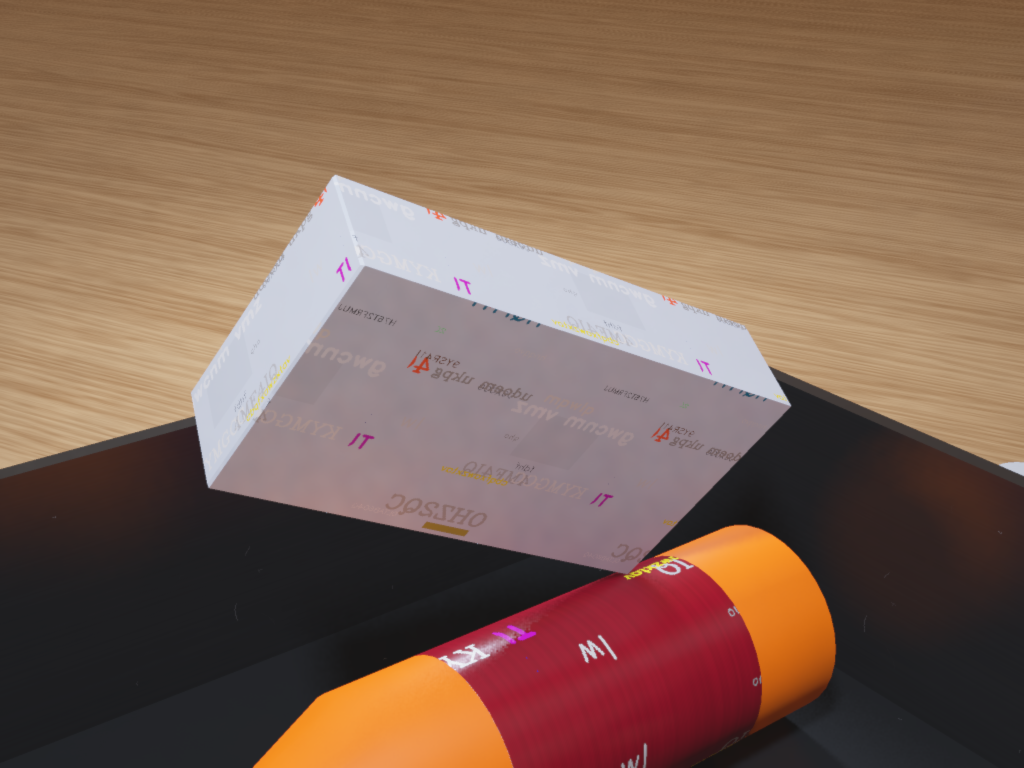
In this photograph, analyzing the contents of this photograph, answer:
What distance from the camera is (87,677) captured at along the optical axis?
21.43 inches

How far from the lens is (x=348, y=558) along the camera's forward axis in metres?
0.605

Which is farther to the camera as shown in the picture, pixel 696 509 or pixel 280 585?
pixel 696 509

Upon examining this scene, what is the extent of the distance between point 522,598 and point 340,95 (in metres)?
1.095

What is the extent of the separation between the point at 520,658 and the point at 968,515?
0.178m

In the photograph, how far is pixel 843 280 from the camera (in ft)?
3.446

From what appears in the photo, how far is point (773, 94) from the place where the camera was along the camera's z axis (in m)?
1.646

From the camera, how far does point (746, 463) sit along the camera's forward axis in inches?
23.92

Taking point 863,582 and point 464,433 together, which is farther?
point 863,582

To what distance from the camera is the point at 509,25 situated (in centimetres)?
207.1

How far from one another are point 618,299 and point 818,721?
212 mm

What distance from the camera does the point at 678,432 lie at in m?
0.469

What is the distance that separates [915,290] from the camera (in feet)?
3.383

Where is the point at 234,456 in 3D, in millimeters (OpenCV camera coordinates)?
(-83, 22, 416)

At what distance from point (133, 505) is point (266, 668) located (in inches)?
4.04

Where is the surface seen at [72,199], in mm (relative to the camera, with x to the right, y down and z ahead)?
(-387, -163, 1232)
